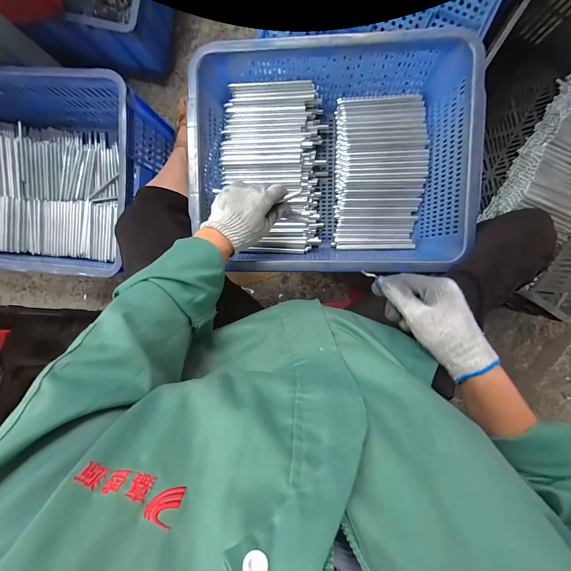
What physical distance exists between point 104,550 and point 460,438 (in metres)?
0.223

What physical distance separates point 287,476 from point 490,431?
23.3cm

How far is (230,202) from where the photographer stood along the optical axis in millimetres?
383

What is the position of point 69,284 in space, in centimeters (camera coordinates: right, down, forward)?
(-68.1, -0.4, 87.4)

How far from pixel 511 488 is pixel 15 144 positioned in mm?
1176

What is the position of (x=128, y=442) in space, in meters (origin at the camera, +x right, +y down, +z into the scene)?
(-0.103, 0.103, 0.181)

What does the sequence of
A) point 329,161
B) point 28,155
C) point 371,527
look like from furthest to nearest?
point 28,155 → point 329,161 → point 371,527

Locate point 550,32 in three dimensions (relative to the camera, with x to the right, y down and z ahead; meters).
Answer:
(0.600, -0.574, 0.628)

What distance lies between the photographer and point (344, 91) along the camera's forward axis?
557mm

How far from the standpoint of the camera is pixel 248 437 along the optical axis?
0.587 feet

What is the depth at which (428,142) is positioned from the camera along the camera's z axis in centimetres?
48.8

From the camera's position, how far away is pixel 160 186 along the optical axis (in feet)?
1.869

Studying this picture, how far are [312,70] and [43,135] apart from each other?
31.99 inches

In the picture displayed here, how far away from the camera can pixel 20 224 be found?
75.7 cm

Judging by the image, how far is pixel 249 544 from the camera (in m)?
0.122

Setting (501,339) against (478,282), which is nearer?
(478,282)

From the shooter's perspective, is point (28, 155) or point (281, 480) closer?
point (281, 480)

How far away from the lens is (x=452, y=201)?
0.444m

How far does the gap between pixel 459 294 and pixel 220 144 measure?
1.479 feet

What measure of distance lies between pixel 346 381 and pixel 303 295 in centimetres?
56.1

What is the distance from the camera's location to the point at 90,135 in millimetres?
811

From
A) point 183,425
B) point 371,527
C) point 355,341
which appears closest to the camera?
point 371,527
